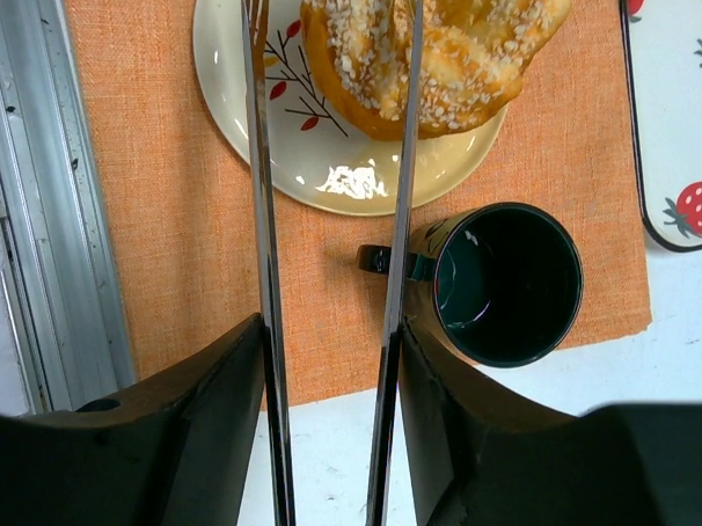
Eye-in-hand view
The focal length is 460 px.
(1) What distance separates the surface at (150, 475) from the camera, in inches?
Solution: Approx. 2.5 inches
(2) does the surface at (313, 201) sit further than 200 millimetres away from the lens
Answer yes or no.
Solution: Yes
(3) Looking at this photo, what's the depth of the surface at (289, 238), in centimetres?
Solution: Approx. 29.5 centimetres
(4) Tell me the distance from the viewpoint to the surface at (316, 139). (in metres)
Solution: Approx. 0.291 metres
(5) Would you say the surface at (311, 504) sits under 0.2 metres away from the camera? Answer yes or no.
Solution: No
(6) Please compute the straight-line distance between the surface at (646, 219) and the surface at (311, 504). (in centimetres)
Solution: Approx. 33.1 centimetres
